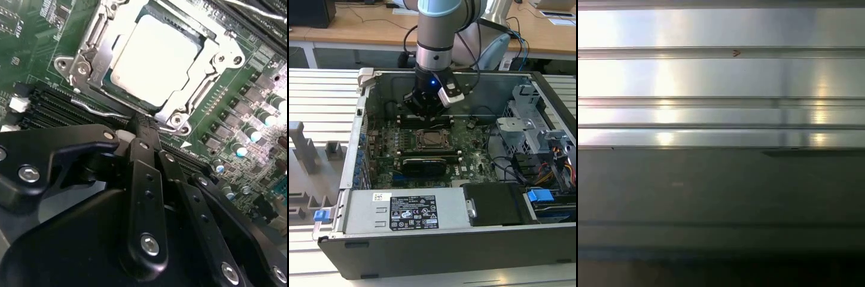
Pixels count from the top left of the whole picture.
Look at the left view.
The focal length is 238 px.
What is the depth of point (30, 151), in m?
0.078
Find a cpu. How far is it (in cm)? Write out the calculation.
Position in the image: (157, 57)
Edges: (133, 95), (174, 28)
Apparent span = √((174 − 133)² + (95 − 28)²) = 79 px
Real span ≈ 4.4 cm
Distance from the camera = focal length × real span / apparent span = 238 × 4.4 / 79 = 13.3 cm
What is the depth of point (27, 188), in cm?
6.6
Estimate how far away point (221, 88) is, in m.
0.157
